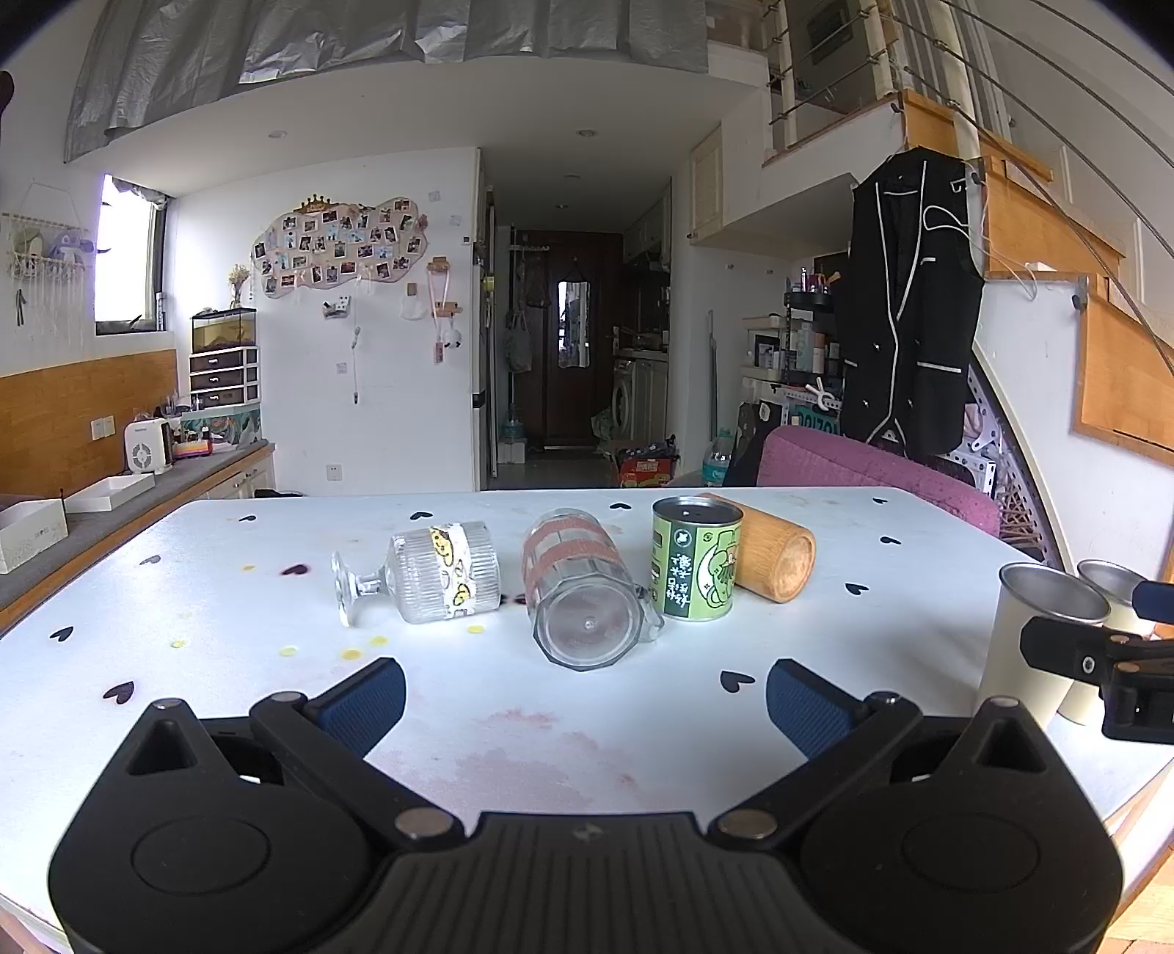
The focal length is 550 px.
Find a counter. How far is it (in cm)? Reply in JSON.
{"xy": [135, 510], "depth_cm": 130.7}
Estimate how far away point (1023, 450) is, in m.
0.691
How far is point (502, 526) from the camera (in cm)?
61.4
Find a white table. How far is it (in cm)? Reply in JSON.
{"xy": [219, 587], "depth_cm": 43.8}
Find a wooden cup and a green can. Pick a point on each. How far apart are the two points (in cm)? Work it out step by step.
Wooden cup: pixel (771, 557), depth ≈ 41.9 cm
Green can: pixel (698, 557), depth ≈ 40.1 cm
Gap across the image ≈ 6.5 cm
Depth gap = 41.9 − 40.1 = 1.8 cm
Total distance = √(gap across the image² + depth gap²) = √(6.5² + 1.8²) = 6.7 cm
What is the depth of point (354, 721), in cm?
10.7
